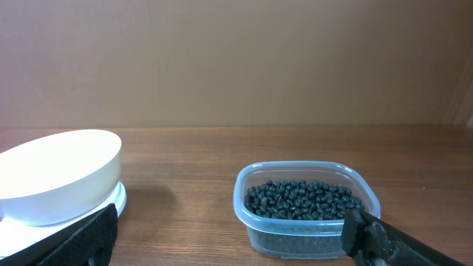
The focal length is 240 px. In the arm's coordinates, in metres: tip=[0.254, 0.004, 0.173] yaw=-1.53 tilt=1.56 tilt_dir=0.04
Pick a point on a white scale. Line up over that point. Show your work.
White scale: pixel (20, 236)
Spot straight below the gripper: below the picture
Gap right in the picture ≈ -0.265 m
Gap up in the picture ≈ 0.133 m
Picture right, in the arm's axes = (cos(yaw), sin(yaw)) = (cos(-1.53), sin(-1.53)) = (0.041, -0.999)
Picture up, in the arm's axes = (-sin(yaw), cos(yaw)) = (0.999, 0.041)
Move = gap right * picture right + gap up * picture up = -0.265 * (0.041, -0.999) + 0.133 * (0.999, 0.041) = (0.122, 0.270) m
Goal = tip + move = (0.254, 0.004) + (0.122, 0.270) = (0.376, 0.274) m
Length of the move = sqrt(0.122^2 + 0.270^2) = 0.296 m
Lined up before moving (within 0.02 m)? 0.296 >= 0.02, so no
